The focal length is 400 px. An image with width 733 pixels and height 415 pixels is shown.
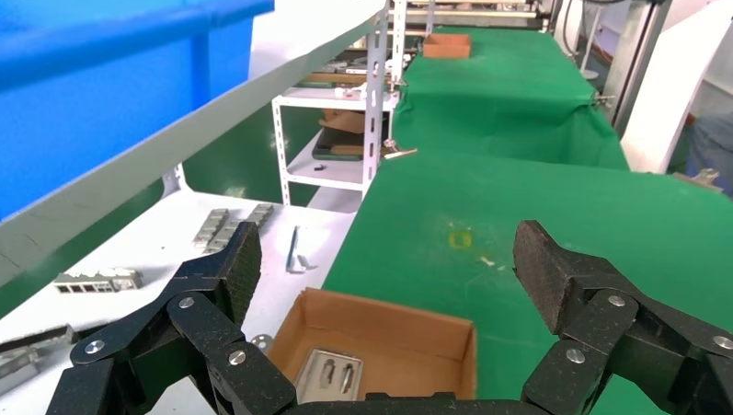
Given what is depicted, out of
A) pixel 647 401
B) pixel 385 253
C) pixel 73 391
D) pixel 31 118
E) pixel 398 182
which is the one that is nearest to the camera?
pixel 73 391

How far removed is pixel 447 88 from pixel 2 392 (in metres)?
1.25

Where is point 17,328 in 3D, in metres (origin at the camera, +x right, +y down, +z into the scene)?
(-0.515, 0.178, 0.575)

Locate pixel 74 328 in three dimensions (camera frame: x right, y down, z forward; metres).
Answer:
(-0.432, 0.178, 0.577)

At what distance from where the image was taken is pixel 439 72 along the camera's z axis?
57.67 inches

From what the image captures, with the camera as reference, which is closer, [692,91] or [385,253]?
[385,253]

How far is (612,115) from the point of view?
1.77 metres

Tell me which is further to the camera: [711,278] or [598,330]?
[711,278]

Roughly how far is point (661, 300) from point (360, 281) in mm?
374

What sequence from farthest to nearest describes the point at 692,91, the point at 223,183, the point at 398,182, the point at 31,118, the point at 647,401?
the point at 223,183 > the point at 692,91 > the point at 398,182 > the point at 647,401 > the point at 31,118

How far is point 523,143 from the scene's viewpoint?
1.34m

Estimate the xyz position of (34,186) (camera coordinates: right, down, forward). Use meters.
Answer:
(-0.122, -0.008, 0.143)

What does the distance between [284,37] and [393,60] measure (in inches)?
41.56

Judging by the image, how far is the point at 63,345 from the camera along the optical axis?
0.53 metres

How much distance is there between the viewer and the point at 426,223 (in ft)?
2.06

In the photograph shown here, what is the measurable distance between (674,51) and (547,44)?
1.586 ft

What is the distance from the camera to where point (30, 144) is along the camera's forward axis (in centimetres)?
13.7

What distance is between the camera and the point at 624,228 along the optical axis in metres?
0.62

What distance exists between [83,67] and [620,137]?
2021 millimetres

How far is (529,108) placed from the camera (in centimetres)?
127.8

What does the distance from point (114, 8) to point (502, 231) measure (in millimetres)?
541

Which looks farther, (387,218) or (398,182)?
(398,182)

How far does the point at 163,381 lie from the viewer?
0.10 meters
